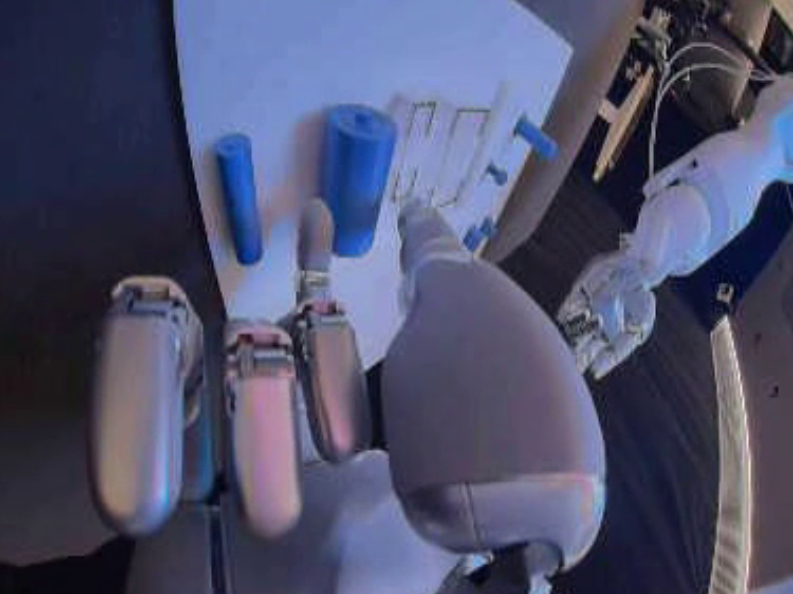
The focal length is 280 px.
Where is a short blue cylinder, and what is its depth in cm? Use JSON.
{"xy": [360, 142], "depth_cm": 11.4}
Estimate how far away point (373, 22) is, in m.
0.111
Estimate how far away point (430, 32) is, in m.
0.133
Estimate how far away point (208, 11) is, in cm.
7.0
